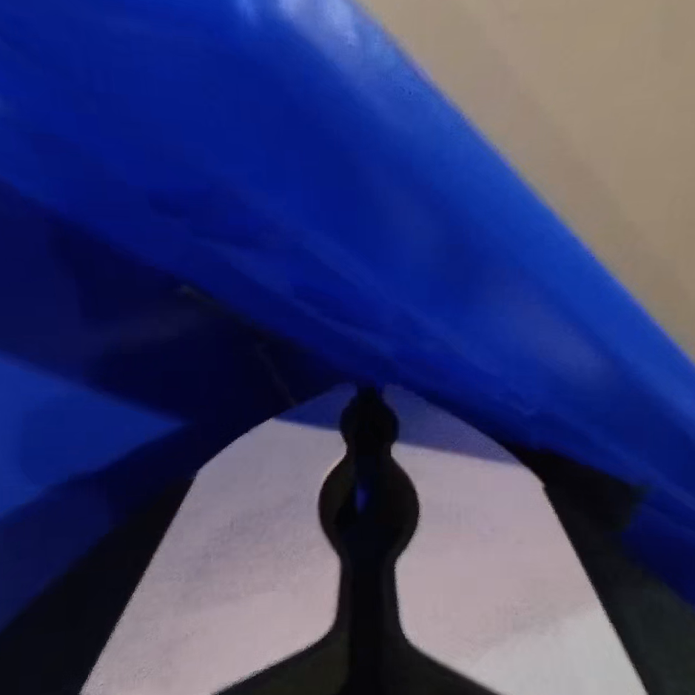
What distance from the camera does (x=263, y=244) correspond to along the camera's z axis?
0.069 meters

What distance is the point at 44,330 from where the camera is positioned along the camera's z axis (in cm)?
12.2

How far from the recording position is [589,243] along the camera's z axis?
200 mm

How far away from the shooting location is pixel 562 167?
18.6 centimetres

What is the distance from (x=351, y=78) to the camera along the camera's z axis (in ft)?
0.115

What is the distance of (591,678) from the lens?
2.39 inches

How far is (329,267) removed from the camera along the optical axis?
65 mm

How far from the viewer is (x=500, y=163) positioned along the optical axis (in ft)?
0.141
